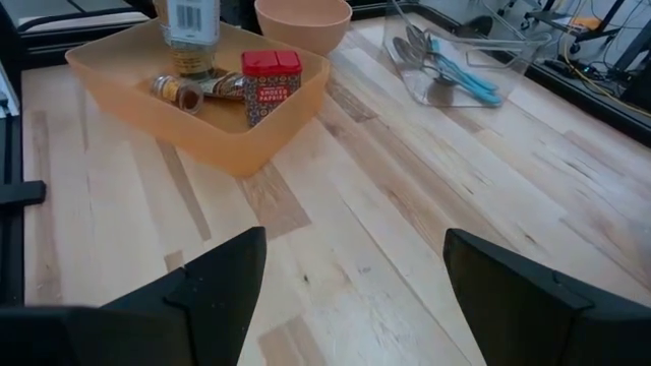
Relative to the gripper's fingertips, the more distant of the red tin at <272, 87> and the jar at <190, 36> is the jar.
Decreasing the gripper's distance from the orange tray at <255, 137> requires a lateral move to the left.
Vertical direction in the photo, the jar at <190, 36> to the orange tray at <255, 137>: down.
